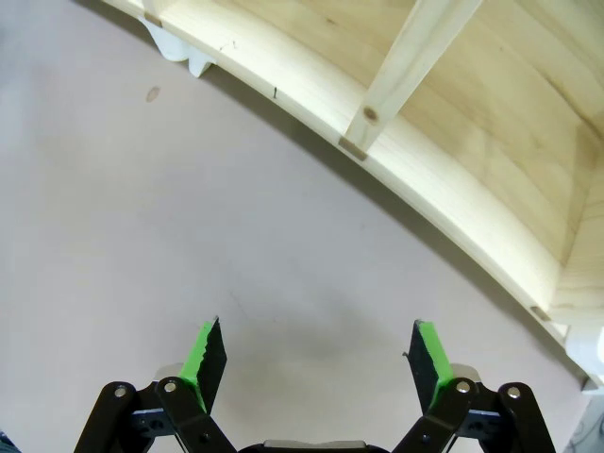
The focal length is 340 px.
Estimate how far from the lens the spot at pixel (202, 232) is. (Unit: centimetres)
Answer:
25.8
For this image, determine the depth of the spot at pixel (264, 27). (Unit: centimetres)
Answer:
21.4
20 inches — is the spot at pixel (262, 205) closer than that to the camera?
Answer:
yes
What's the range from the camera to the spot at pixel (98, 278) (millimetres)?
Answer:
241
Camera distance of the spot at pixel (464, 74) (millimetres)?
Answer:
228
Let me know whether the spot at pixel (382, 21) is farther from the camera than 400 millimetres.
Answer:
no
